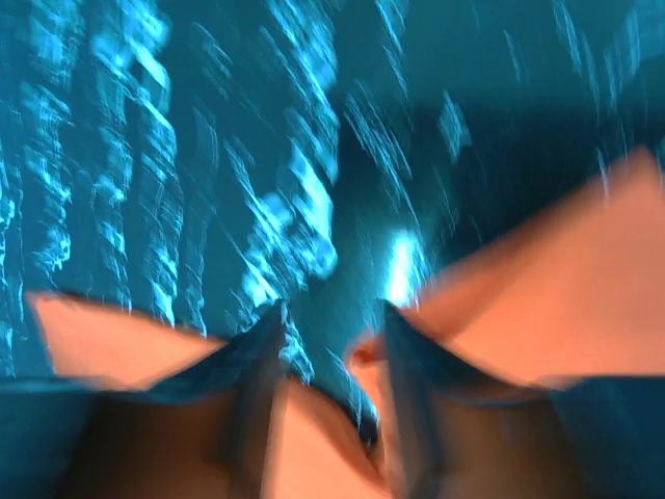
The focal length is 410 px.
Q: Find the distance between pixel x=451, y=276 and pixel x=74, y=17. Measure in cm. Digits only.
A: 35.4
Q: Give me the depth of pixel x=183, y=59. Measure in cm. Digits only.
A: 26.8
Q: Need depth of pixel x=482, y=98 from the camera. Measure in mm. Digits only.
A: 179
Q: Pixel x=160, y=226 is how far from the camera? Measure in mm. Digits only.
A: 305
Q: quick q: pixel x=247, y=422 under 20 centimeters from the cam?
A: yes
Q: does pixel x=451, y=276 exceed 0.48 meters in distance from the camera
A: no
